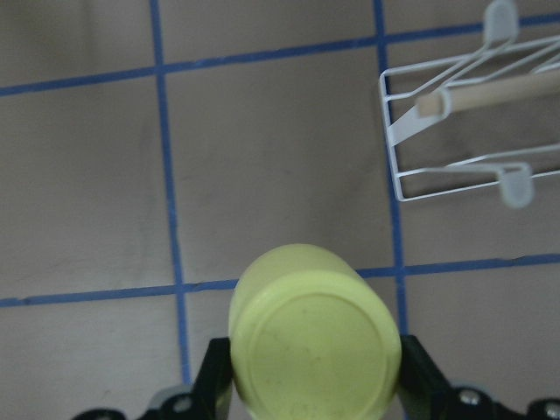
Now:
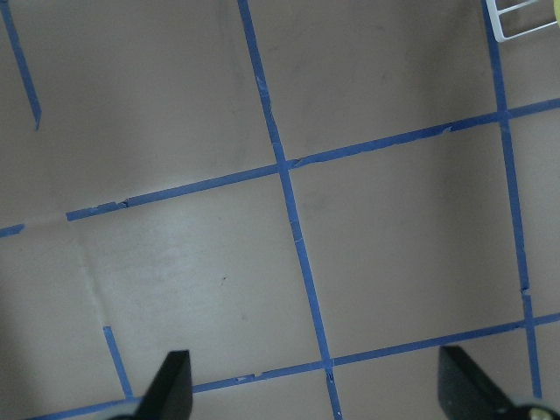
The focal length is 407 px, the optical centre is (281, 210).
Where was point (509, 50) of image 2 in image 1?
[409, 210]
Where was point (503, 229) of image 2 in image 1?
hidden
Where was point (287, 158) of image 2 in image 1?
[185, 281]
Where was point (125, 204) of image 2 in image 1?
[26, 301]
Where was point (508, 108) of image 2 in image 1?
[405, 264]
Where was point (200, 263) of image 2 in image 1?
[86, 372]
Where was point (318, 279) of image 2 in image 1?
hidden
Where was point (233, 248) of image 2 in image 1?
[120, 361]
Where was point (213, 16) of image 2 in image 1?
[135, 141]
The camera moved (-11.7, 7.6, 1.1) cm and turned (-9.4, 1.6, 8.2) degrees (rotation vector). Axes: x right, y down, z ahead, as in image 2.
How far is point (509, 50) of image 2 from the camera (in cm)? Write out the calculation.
Match in image 1: (409, 210)
Lens distortion: small
Without the rotation = (409, 210) rotated by (9.4, -1.6, -8.2) degrees = (393, 125)
Parallax in x = 393 - 509 = -116 px
Pixels from centre = 393 - 281 = 112 px
Depth = (focal length * move right - pixels from centre * move ahead) / parallax = (407 * (-11.7) - 112 * 1.1) / (-116) = (-4761.9 - 123.2) / (-116) = -4885.1 / (-116) = 42.1 cm
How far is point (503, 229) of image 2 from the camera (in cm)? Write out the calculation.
Match in image 1: hidden, so can't triangulate
Estimated depth ~ 44.9 cm
